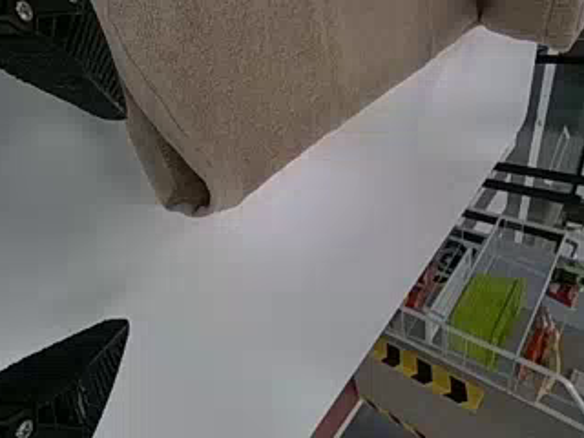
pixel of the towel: [258, 90]
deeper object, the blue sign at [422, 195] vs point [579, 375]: Not in frame
